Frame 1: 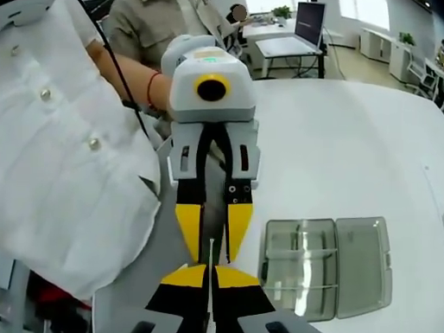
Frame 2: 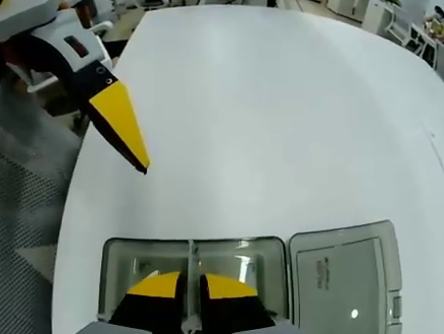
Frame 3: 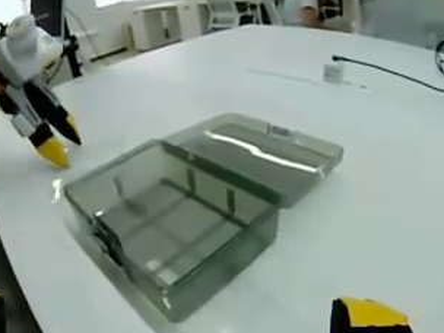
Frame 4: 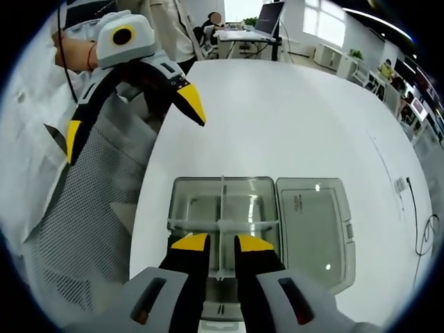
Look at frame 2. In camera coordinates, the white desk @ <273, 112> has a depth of 9.8 inches.
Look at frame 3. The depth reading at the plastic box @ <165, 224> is 11.0 inches.
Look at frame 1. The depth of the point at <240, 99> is 5.8 inches.
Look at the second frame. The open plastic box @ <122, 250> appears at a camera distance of 4.8 inches.
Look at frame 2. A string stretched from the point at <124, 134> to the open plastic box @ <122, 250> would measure 3.0 inches.
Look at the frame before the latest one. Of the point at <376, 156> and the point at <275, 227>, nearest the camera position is the point at <275, 227>.
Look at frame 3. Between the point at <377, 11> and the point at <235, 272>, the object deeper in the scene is the point at <377, 11>.
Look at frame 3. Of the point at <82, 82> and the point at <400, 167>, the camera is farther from the point at <82, 82>.
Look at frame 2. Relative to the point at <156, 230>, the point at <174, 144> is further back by 1.9 inches.
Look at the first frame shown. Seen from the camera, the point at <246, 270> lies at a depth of 10.7 inches.
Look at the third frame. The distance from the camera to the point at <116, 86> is 26.8 inches.
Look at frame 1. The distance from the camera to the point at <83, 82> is 6.3 inches.
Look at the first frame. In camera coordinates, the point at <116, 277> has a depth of 6.7 inches.
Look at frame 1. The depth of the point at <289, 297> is 8.7 inches.
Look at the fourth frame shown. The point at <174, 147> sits 10.2 inches from the camera.
